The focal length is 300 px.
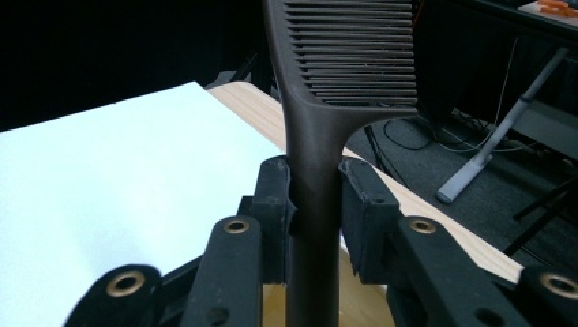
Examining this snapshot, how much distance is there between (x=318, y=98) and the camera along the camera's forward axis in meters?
0.09

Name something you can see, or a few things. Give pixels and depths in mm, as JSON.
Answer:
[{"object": "dark brown plastic tail comb", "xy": [321, 136], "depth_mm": 84}]

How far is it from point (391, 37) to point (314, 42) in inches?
0.91

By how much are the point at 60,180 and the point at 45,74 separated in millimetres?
640

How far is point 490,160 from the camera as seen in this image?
4.727ft

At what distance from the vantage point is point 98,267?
0.23m

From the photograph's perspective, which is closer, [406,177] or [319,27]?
[319,27]

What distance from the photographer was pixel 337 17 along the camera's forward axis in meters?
0.08

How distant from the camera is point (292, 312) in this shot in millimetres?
91

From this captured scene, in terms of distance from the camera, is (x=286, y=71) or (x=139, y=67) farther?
(x=139, y=67)

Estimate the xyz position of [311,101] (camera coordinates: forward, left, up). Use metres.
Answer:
(0.086, -0.007, 0.018)

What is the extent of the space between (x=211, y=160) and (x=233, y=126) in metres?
0.07

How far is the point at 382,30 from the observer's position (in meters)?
0.09

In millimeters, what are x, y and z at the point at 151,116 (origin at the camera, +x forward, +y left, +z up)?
(379, 175, 60)

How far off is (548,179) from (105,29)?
194.5 centimetres

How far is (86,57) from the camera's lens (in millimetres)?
791

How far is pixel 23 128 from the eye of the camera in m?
0.33

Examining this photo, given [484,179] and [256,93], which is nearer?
[256,93]
